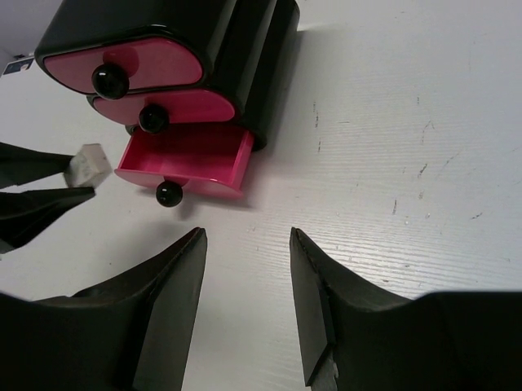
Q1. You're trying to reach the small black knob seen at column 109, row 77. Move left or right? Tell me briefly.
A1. Left, that's it.

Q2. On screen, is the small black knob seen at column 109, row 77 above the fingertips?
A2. Yes.

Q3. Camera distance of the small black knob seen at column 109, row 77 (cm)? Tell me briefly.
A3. Its depth is about 27.3 centimetres.

